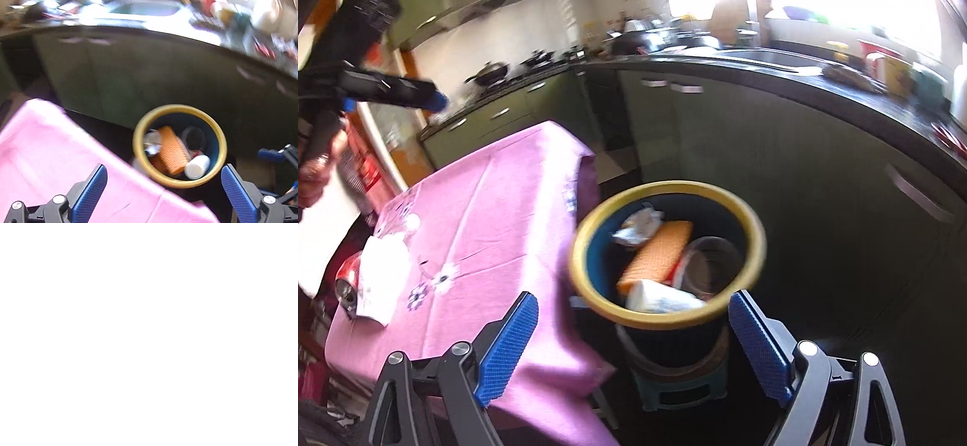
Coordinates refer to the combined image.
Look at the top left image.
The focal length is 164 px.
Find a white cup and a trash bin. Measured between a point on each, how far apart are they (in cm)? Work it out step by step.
White cup: pixel (197, 167), depth ≈ 39.8 cm
Trash bin: pixel (221, 159), depth ≈ 37.7 cm
Gap across the image ≈ 6.0 cm
Depth gap = 39.8 - 37.7 = 2.1 cm
Total distance = √(gap across the image² + depth gap²) = √(6.0² + 2.1²) = 6.4 cm
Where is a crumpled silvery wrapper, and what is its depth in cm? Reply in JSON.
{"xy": [152, 144], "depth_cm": 45.0}
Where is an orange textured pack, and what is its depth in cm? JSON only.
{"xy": [173, 153], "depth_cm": 44.6}
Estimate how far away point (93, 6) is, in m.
0.65
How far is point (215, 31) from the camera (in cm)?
54.3
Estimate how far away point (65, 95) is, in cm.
100.4
